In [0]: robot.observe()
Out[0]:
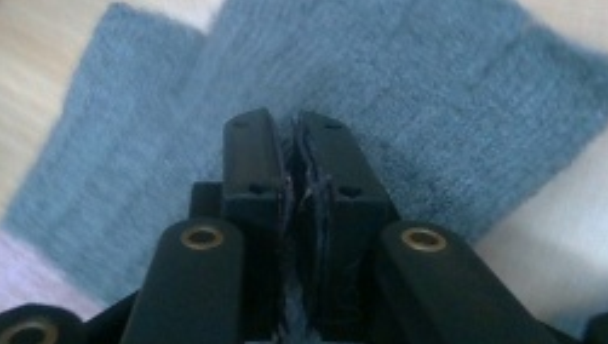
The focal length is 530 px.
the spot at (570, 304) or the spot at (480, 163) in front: The spot at (480, 163).
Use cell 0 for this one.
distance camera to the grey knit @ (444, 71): 9.9 cm.
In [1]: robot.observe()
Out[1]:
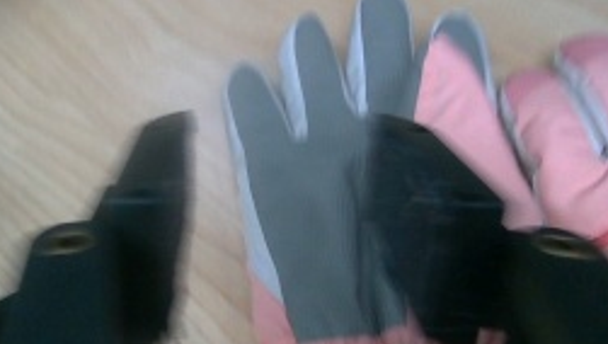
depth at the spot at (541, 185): 20.4 cm.
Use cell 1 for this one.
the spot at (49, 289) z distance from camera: 5.8 cm.
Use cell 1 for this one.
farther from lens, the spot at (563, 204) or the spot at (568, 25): The spot at (568, 25).
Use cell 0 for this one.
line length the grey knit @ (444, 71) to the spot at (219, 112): 4.4 cm.
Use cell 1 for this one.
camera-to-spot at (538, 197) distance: 20.4 cm.
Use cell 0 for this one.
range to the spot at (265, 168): 8.1 cm.
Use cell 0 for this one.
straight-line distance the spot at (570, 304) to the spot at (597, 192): 2.5 cm.
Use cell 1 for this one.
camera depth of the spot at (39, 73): 24.9 cm.
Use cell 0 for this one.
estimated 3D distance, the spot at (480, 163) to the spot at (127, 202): 6.5 cm.
